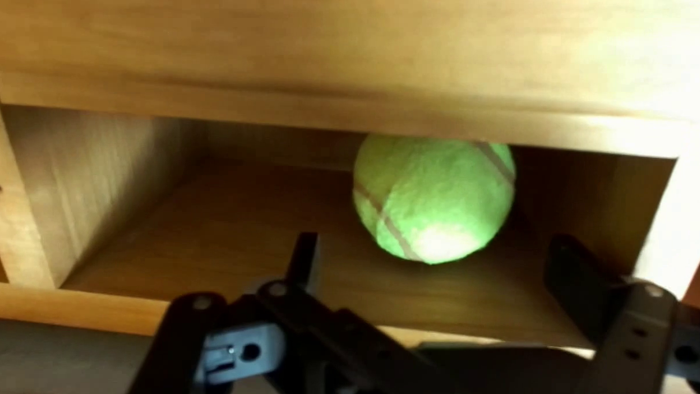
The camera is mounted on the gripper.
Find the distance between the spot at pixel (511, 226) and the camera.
0.224 m

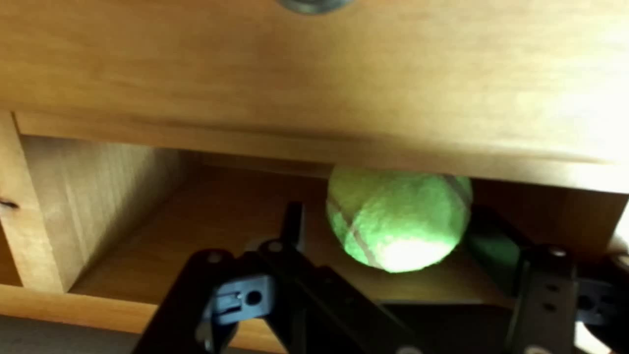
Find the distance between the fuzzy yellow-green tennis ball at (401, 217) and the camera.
0.147 m

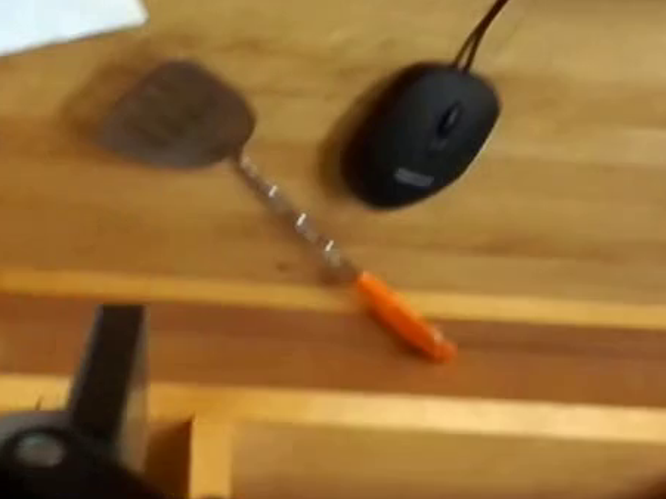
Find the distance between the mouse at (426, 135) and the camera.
0.552 m

